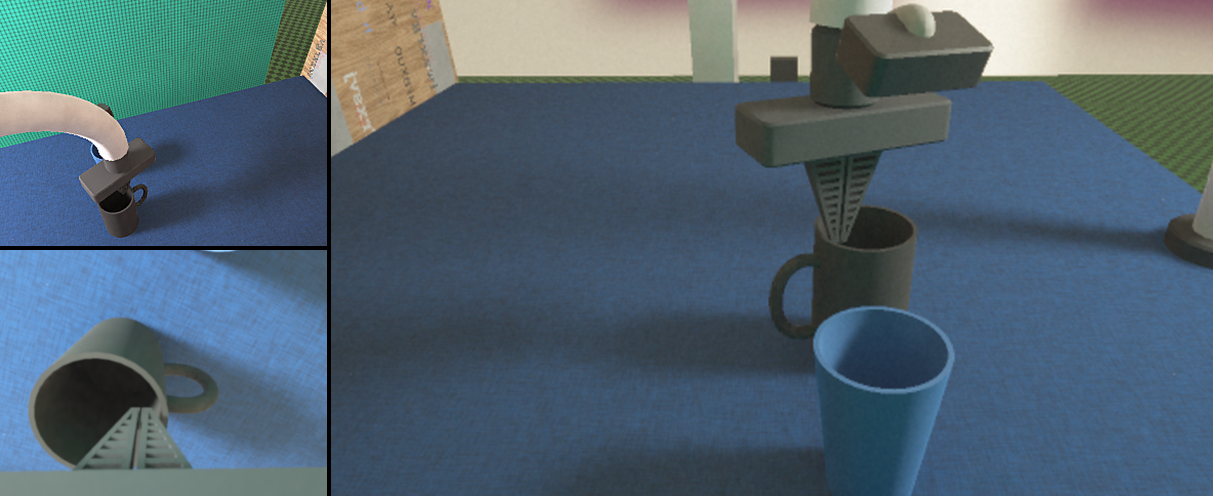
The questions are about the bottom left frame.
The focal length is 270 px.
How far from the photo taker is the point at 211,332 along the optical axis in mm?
233

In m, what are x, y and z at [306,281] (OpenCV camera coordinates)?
(0.118, -0.076, 0.220)

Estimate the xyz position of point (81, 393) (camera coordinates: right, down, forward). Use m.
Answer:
(-0.064, 0.016, 0.211)

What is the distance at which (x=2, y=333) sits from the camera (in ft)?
0.75

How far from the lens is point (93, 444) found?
0.566 ft

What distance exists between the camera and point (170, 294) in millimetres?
221

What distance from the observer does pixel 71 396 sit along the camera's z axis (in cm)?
19.4

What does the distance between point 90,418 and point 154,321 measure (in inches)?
3.74

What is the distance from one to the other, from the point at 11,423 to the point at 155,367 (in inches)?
7.20

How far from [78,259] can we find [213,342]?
0.13 metres

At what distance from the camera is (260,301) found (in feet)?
0.74

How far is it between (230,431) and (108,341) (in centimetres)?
17.3

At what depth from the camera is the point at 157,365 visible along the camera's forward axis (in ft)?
0.54

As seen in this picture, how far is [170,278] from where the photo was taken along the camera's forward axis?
216 mm

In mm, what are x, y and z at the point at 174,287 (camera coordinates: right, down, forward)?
(9, -71, 219)

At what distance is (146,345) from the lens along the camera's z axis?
17.4 centimetres

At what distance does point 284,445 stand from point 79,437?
21.0cm

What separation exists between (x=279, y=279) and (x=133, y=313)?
0.407 feet
